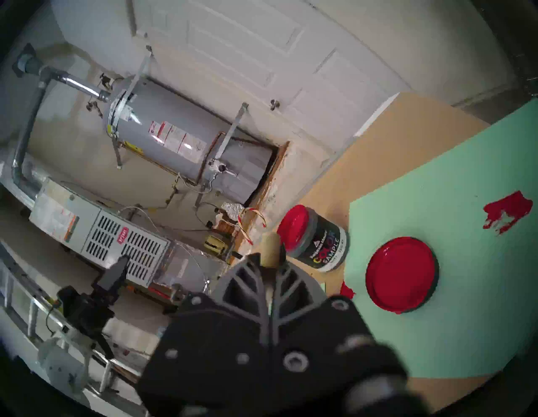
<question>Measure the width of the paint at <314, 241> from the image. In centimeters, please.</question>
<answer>6.3 centimeters wide.</answer>
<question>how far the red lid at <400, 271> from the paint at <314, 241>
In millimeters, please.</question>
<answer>About 98 millimeters apart.</answer>
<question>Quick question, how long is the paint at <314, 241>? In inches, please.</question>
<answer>4.0 inches, roughly.</answer>
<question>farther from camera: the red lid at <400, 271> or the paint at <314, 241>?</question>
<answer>It would be the paint.</answer>
